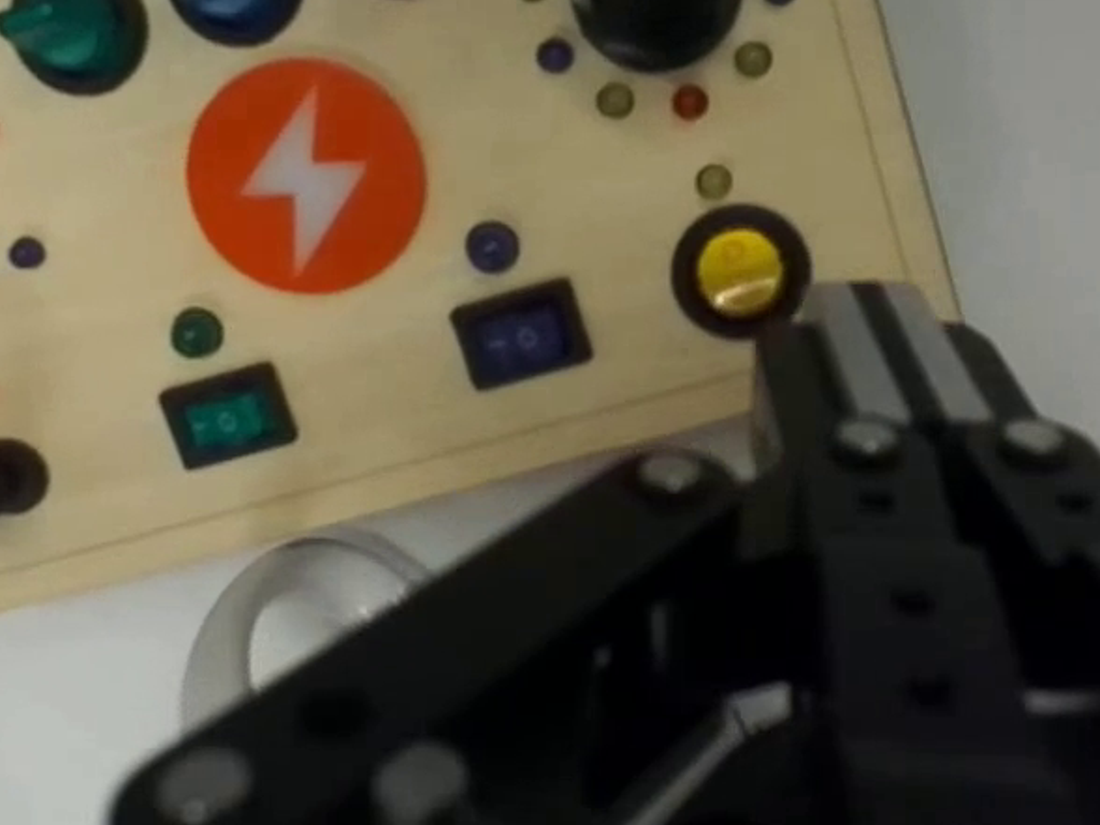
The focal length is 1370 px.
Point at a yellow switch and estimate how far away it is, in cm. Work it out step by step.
Pixel: (743, 268)
Edge pixels: (740, 229), (740, 320)
Span in pixels = 320 - 229 = 91 px
Actual span ~ 1.5 cm
Distance from the camera = focal length * actual span / span in pixels = 1370 * 1.5 / 91 = 22.6 cm
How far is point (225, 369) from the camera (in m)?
0.238
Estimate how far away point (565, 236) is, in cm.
22.8
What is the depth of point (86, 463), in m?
0.246
